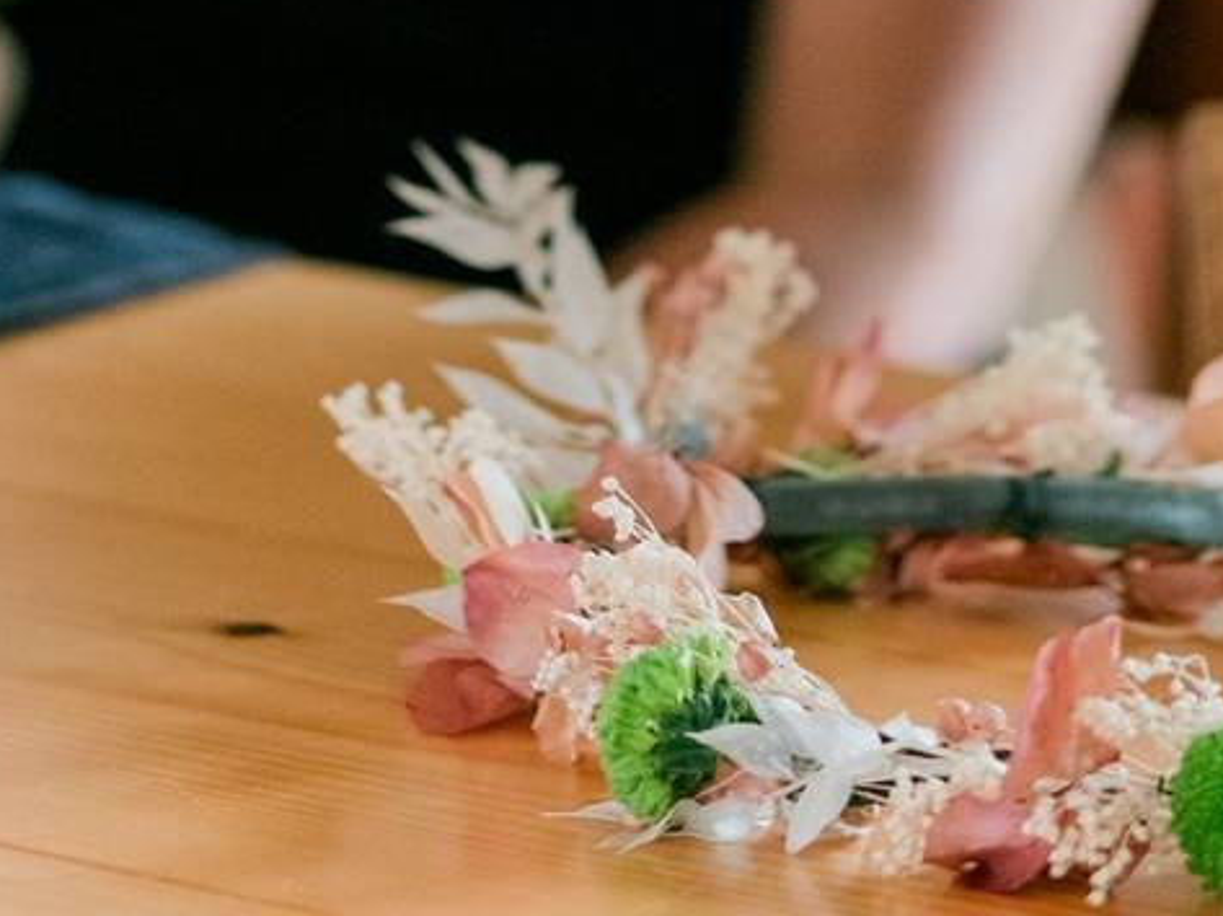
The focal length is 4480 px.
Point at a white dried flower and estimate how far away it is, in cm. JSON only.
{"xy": [1017, 412], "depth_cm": 80.7}
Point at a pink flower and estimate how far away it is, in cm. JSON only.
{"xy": [1032, 759], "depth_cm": 66.3}
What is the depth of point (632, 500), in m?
0.738
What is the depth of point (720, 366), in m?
0.820
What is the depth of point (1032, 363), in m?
0.809
